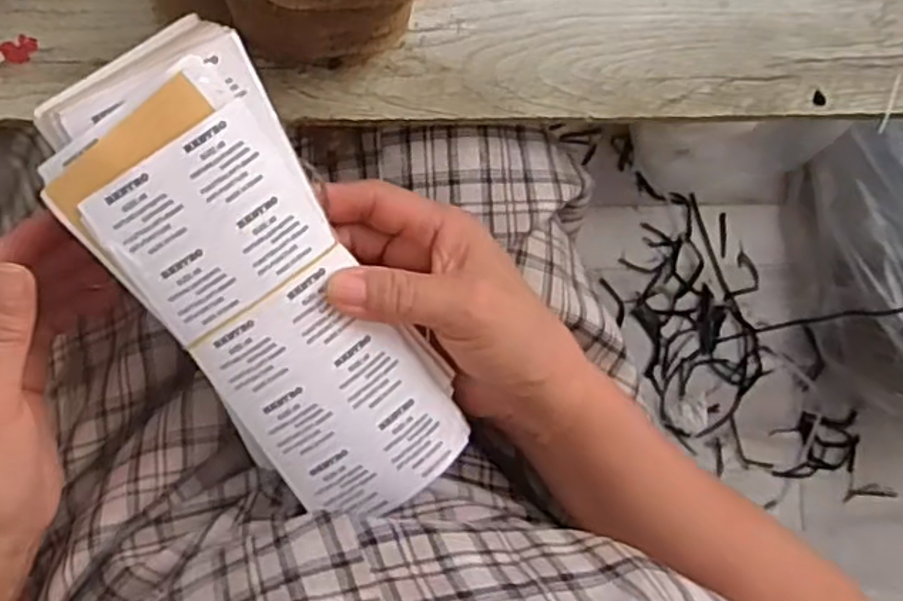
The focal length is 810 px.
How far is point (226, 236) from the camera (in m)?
0.31
